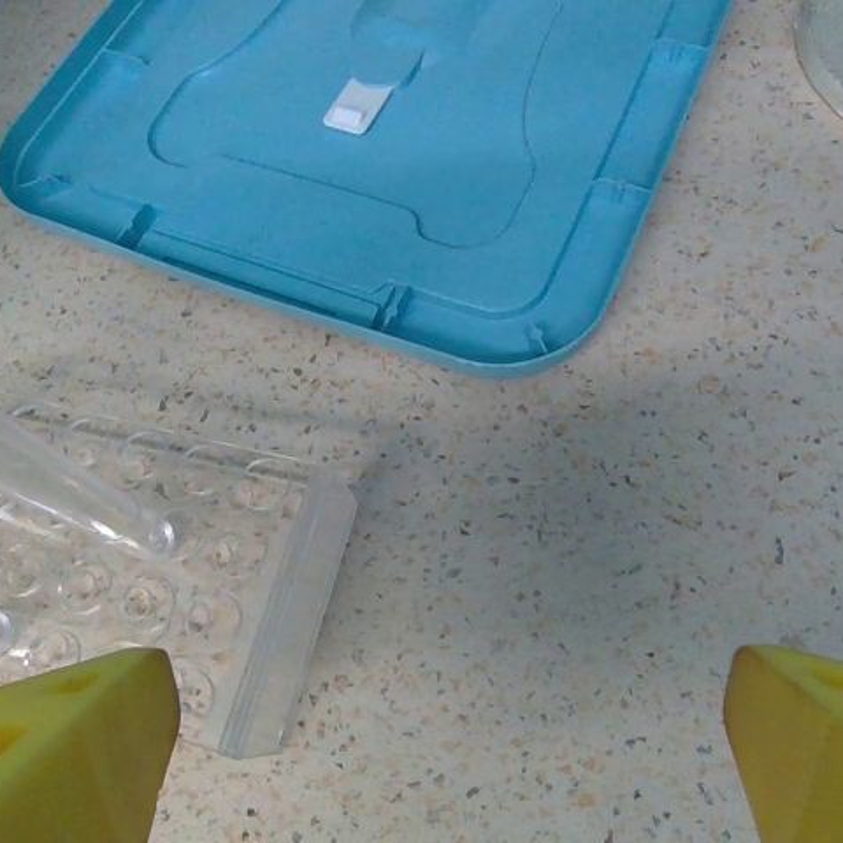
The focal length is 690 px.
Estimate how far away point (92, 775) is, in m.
0.07
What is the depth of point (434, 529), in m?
0.21
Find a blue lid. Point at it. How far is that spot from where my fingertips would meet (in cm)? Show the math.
Where the fingertips would meet: pixel (450, 683), depth ≈ 9.3 cm
Blue lid: pixel (424, 176), depth ≈ 25.8 cm
Forward = object depth − fingertip depth = 25.8 − 9.3 = 16.5 cm
Right of the fingertips ≈ -0.7 cm
Down from the fingertips ≈ -12.9 cm
Total distance = √(forward² + right² + down²) = √(16.5² + (-0.7)² + (-12.9)²) = 21.0 cm
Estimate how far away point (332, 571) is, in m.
0.20
